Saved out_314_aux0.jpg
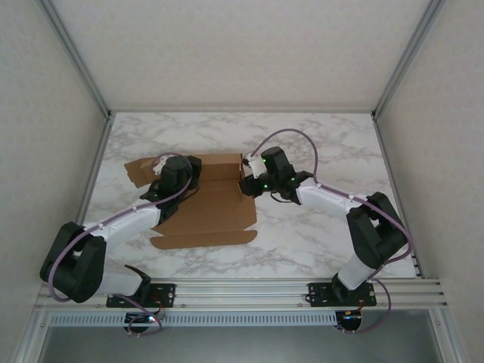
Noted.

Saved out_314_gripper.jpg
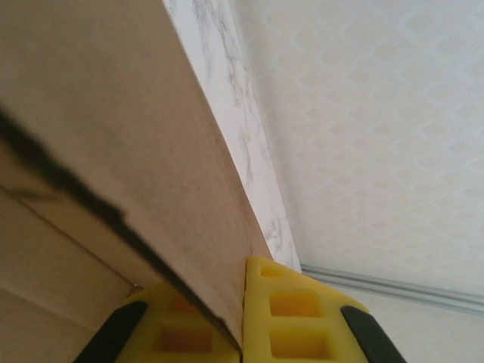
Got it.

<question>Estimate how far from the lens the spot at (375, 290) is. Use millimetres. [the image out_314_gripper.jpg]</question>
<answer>about 788 mm</answer>
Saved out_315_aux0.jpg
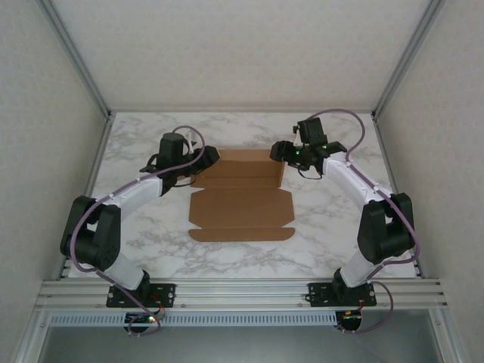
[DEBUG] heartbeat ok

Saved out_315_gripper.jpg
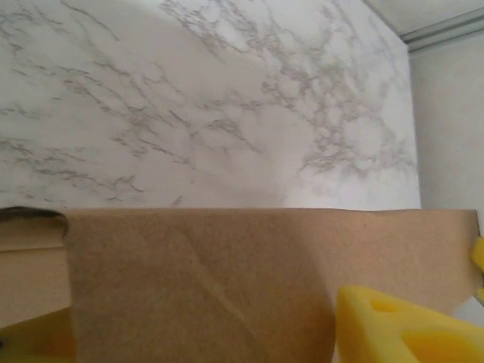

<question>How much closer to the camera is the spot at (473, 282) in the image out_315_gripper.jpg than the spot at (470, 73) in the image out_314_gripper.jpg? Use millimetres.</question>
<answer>156 mm</answer>
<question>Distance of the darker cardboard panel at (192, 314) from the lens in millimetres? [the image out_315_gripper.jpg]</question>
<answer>about 64 mm</answer>
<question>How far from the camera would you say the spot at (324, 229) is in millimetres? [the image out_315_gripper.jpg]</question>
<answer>about 100 mm</answer>
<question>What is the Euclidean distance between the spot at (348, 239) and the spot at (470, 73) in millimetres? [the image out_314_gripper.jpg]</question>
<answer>about 447 mm</answer>
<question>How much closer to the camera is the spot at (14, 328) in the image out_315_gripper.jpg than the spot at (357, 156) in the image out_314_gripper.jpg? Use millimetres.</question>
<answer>460 mm</answer>
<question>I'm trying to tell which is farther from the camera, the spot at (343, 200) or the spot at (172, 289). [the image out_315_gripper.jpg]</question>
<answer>the spot at (343, 200)</answer>
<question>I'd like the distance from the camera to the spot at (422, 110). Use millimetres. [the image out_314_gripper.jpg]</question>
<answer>about 427 mm</answer>
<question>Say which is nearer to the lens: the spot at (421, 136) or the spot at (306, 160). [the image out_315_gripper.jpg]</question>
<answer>the spot at (306, 160)</answer>
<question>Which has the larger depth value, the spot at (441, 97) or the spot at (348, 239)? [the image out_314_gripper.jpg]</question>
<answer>the spot at (348, 239)</answer>
